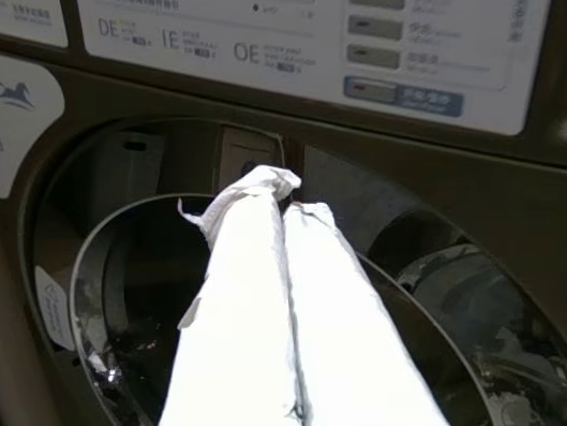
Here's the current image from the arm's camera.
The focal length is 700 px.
Find the distance between the surface at [478, 382] and the surface at [415, 65]. Report lengths in mm. Use a full sentence.
Answer: The Euclidean distance from the surface at [478, 382] to the surface at [415, 65] measures 239 mm.
Find the real distance, not the image one, between the surface at [512, 313] and the surface at [393, 77]. Report lengths in mm. Use a full sentence.
Answer: Going straight from the surface at [512, 313] to the surface at [393, 77] covers 173 mm.
What depth does the camera see the surface at [553, 262] at, in mm? Use a full sentence.
Answer: The distance from the camera to the surface at [553, 262] is 404 mm.
Report the depth value at the surface at [384, 249]. Report lengths in mm. Use a full sentence.
Answer: Relative to the camera, the surface at [384, 249] sits at a depth of 450 mm.
